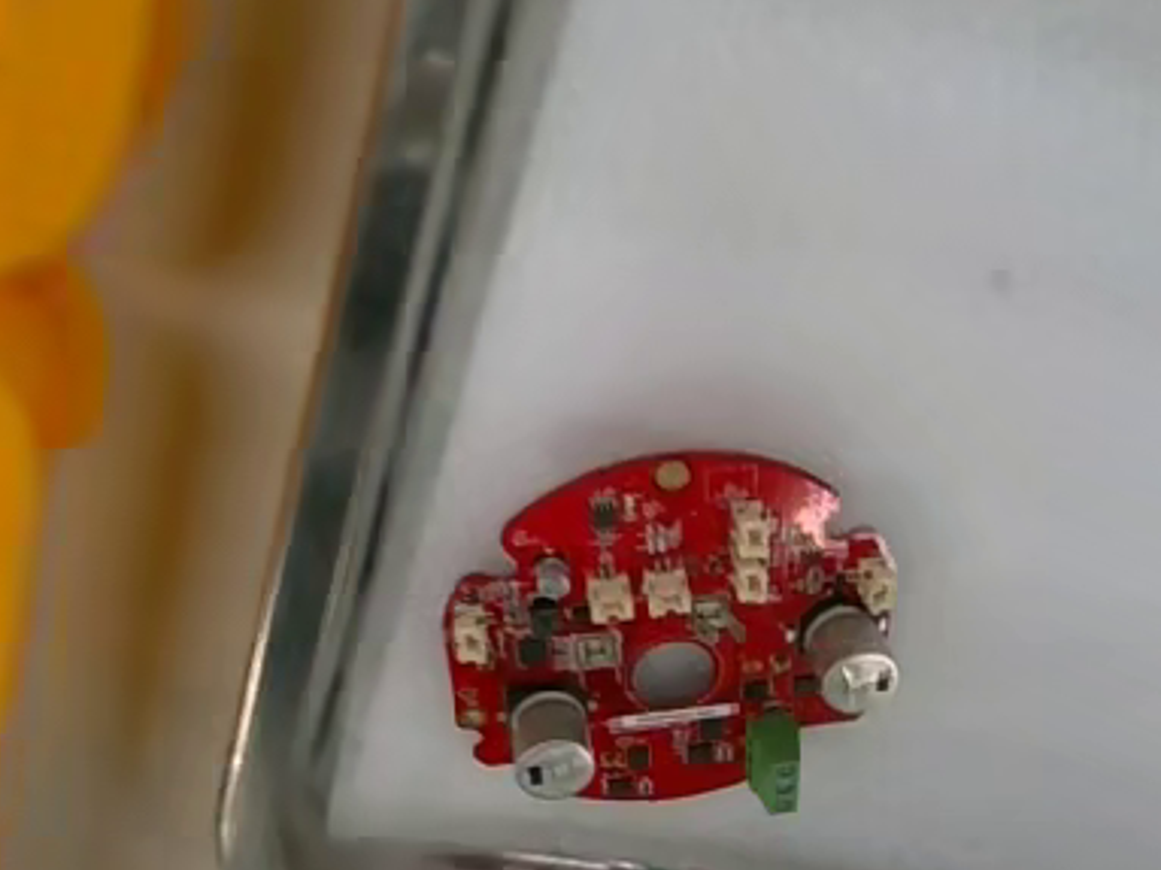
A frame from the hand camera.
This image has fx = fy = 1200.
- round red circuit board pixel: (x=668, y=632)
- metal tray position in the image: (x=377, y=477)
